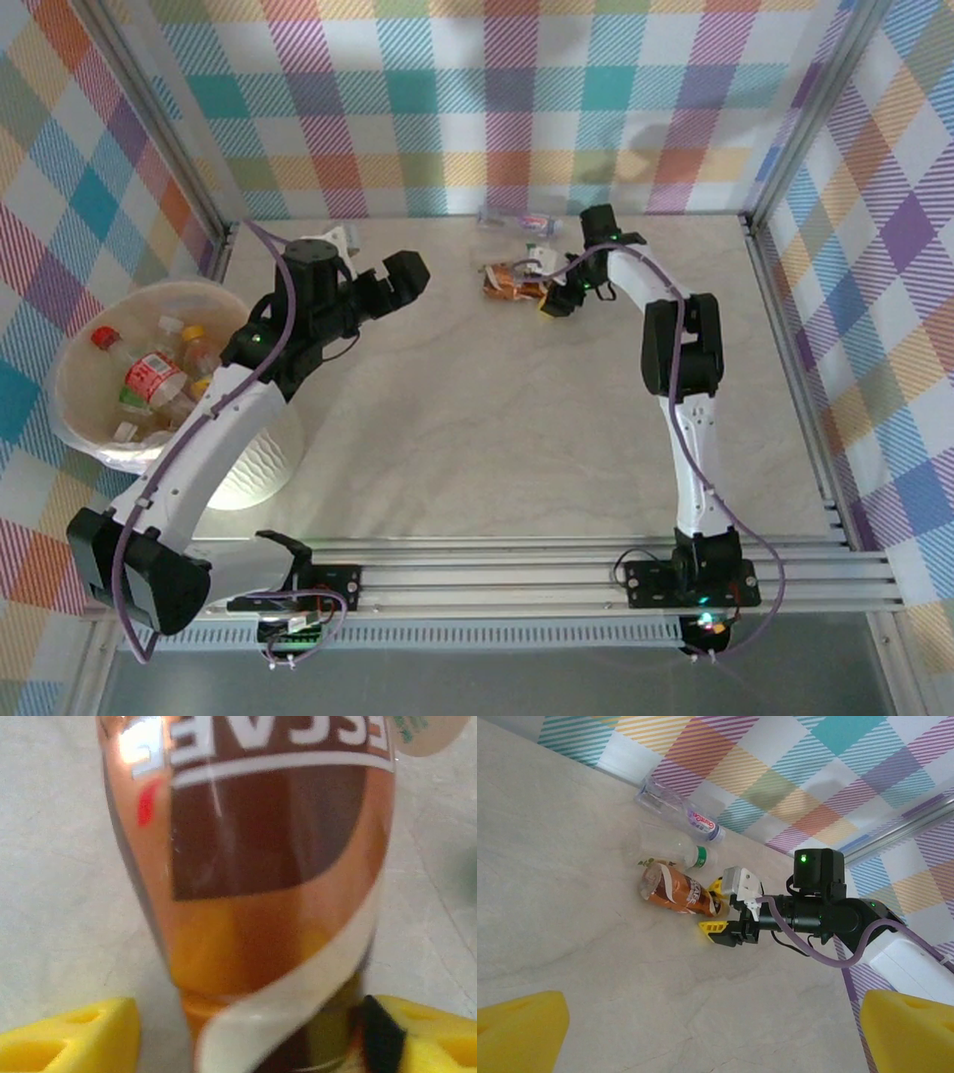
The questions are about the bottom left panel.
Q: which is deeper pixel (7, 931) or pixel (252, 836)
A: It's pixel (7, 931).
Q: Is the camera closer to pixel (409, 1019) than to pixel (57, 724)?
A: yes
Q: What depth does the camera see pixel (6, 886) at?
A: Looks like 0.097m.
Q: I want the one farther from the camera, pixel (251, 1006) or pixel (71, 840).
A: Pixel (71, 840) is the farther one.
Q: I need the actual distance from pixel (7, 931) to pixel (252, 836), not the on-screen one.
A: I'd say 0.073m.
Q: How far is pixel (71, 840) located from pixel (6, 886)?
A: I'd say 0.019m.
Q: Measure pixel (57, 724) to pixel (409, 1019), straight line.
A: Around 0.114m.
